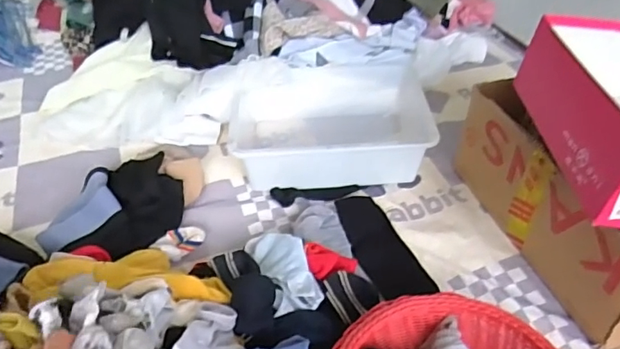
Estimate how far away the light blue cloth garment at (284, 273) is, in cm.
72.0
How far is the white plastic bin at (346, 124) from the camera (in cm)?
99.7
